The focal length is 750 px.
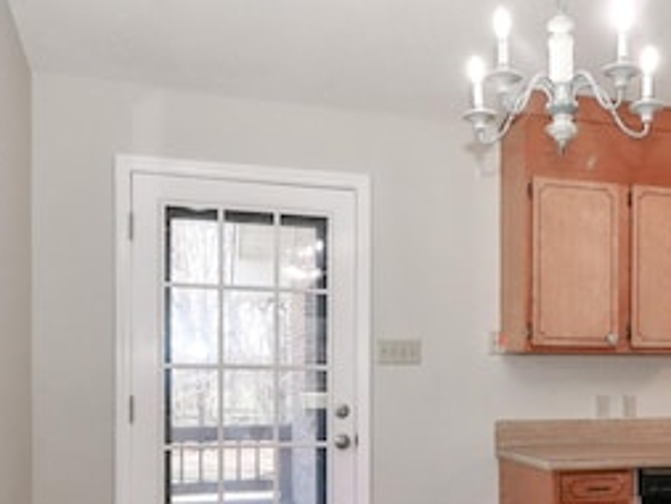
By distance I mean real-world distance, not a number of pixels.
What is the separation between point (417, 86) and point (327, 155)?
52 cm

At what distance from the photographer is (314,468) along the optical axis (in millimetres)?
3453

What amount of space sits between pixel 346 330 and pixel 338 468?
642mm

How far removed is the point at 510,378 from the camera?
3615mm

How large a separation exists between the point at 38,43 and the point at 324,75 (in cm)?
111

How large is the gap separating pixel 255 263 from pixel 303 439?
824mm

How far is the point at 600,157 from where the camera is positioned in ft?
11.6

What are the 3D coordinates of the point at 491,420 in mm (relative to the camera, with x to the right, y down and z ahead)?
(776, 832, 3568)

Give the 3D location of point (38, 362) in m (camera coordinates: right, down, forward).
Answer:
(-1.19, 0.48, 3.35)

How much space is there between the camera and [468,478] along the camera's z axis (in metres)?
3.50

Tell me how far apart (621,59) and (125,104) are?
2.37 meters

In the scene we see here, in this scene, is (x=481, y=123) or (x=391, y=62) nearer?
(x=481, y=123)

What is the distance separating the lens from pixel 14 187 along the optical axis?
3136 mm

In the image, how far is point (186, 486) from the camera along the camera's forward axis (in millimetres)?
3359

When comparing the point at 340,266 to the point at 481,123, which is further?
the point at 340,266

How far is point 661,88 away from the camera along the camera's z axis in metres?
3.48

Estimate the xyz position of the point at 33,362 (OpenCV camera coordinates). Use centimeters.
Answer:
(-120, 48, 333)

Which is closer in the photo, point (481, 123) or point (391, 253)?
point (481, 123)

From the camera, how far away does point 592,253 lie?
135 inches

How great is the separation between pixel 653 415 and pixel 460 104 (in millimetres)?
1850

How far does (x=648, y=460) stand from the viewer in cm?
300
